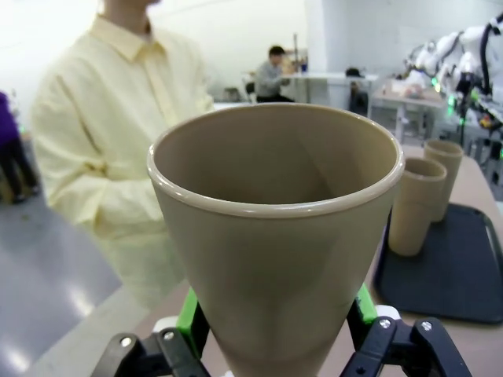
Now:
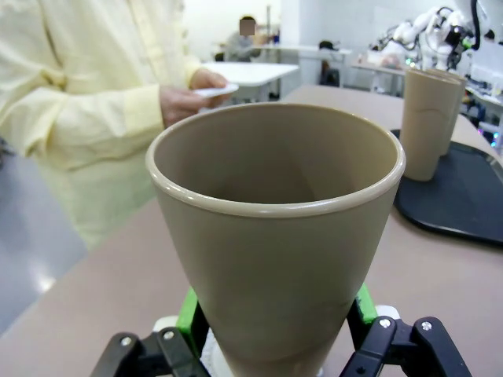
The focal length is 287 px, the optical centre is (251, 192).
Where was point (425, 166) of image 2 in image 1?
[410, 245]
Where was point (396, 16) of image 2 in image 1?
[421, 35]
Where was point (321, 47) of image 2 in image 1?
[347, 75]
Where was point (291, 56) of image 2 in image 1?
[319, 85]
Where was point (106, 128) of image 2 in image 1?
[144, 213]
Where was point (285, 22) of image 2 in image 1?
[313, 49]
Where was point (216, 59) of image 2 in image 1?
[247, 90]
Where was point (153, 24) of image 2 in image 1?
[177, 110]
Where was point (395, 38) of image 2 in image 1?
[418, 66]
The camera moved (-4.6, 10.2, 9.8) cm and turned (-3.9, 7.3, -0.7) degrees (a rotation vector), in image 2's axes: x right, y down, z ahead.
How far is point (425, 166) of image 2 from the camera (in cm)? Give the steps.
Match in image 1: (410, 245)
Lens distortion: too large to triangulate
Depth by eye ≈ 36.8 cm
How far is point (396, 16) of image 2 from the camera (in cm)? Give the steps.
Match in image 1: (421, 35)
Lens distortion: too large to triangulate
Depth by eye ≈ 358.1 cm
